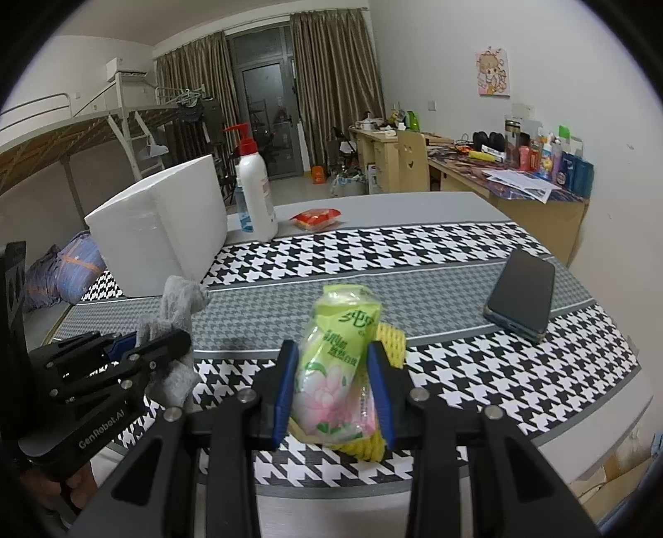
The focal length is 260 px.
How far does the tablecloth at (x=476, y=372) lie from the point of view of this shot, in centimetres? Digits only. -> 18.3
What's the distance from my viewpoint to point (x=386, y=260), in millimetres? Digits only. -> 331
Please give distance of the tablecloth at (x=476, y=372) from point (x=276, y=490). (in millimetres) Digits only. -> 183
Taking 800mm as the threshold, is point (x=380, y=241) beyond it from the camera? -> no
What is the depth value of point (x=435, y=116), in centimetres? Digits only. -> 169.5
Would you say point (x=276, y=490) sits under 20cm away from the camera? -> yes
